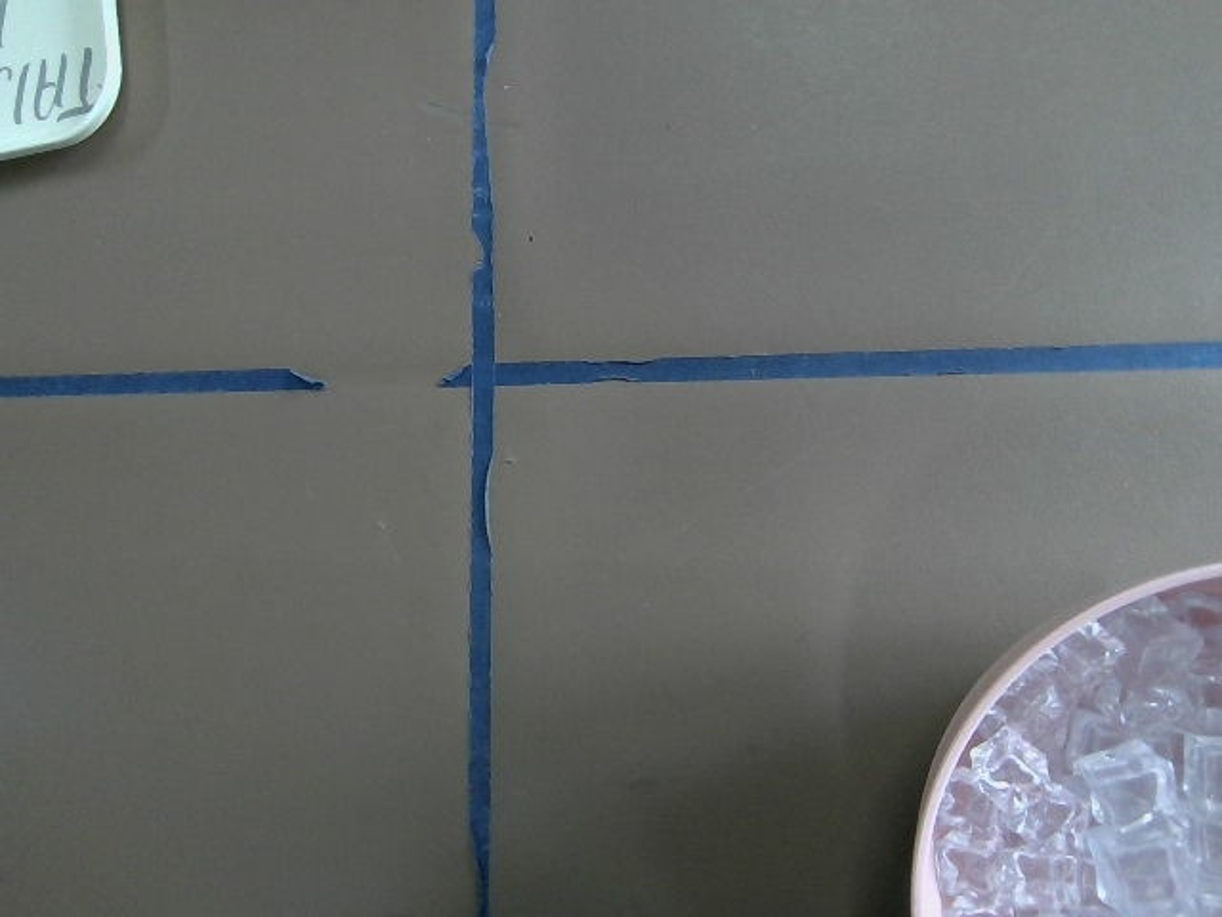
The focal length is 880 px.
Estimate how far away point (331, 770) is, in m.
0.391
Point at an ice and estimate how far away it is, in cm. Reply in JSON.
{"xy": [1131, 782], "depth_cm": 28.3}
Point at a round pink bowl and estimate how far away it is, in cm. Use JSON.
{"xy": [944, 763], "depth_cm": 25.2}
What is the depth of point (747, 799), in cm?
35.8
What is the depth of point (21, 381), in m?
0.423
